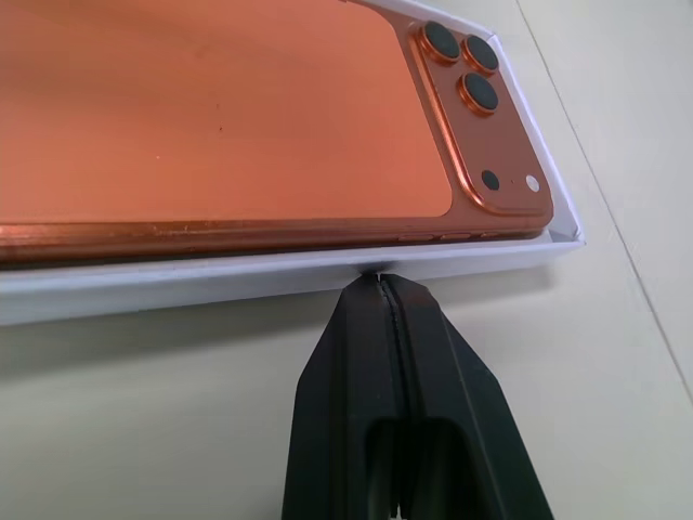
### Estimate how far from the lens the surface at (365, 340) is.
1) 29.7 centimeters 2) 6.8 centimeters 3) 14.2 centimeters 4) 3.2 centimeters
2

### Depth check: which is nearer the camera, the surface at (434, 261) or the surface at (420, 475)?
1) the surface at (420, 475) 2) the surface at (434, 261)
1

### Say the depth of the surface at (49, 375).
1) 13.3 centimeters 2) 8.2 centimeters
2

### Find the distance between the surface at (106, 325) and the camera.
1) 5.7 centimeters 2) 8.8 centimeters
2

### how far between the surface at (49, 375) and the surface at (420, 475)
1) 7.1 centimeters 2) 3.3 centimeters
1

### What's the camera's distance to the surface at (342, 259)?
1) 8.9 centimeters 2) 17.3 centimeters
1

### Depth to the surface at (183, 40), please.
1) 9.2 centimeters 2) 5.5 centimeters
1

